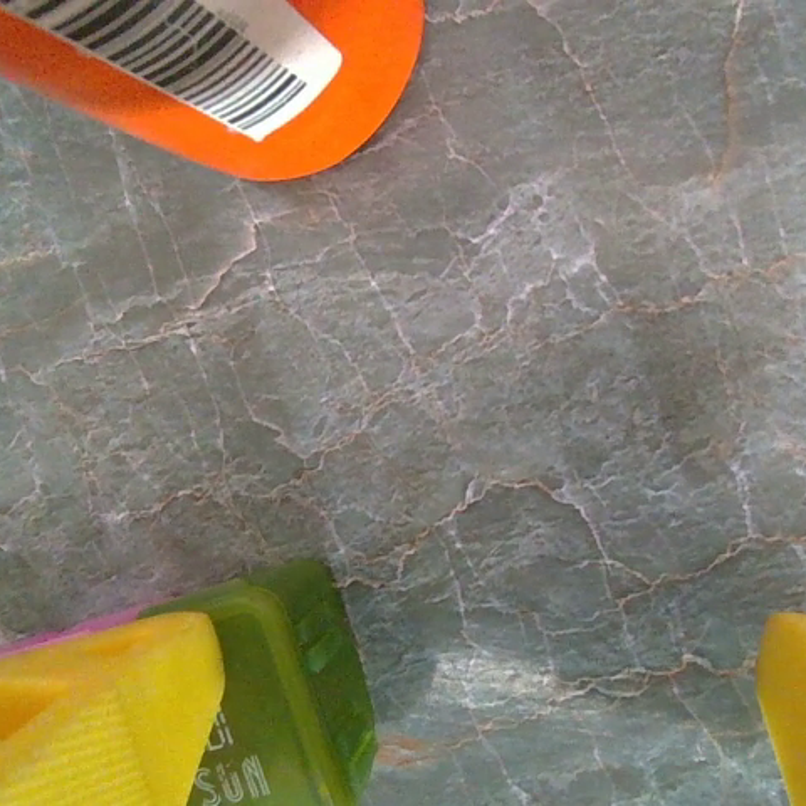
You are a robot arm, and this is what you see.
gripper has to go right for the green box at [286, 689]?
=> No
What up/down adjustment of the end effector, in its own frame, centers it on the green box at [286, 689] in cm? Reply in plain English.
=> About 0.8 centimeters down.
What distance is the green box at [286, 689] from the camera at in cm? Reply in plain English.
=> Roughly 9.6 centimeters.
